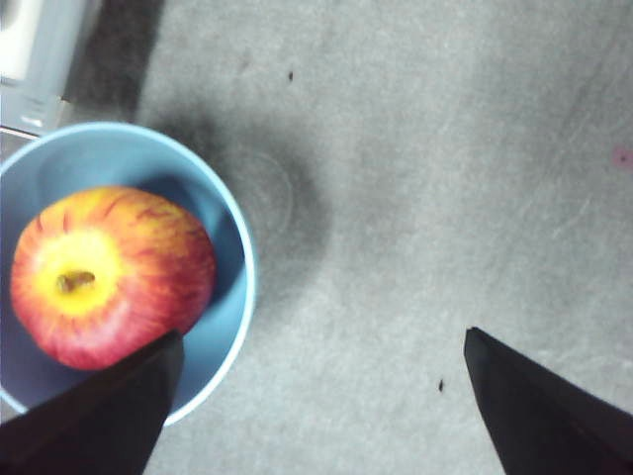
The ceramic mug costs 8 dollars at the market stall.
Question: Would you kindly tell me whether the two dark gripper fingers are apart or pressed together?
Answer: They are apart.

Question: Which is nearer in depth, the bowl at (229, 267) or the apple at (110, 272)?
Answer: The apple.

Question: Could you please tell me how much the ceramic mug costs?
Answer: 8 dollars

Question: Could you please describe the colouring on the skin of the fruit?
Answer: The skin is yellow around the stem and turns to streaky red further out.

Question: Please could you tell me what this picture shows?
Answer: A red and yellow apple sits in a blue bowl on a mottled grey surface, with two dark gripper fingers at the bottom edge and part of a silver-grey object in the top left corner.

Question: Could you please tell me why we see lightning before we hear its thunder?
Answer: Light travels much faster than sound, so the flash reaches us first.

